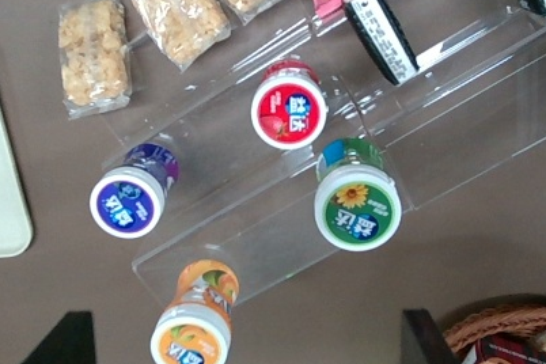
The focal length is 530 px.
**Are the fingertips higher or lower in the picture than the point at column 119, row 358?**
Higher.

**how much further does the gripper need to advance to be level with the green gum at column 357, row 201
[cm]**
17.3 cm.

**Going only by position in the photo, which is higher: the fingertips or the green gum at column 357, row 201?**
The green gum at column 357, row 201.

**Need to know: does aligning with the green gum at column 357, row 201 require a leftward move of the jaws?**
No.

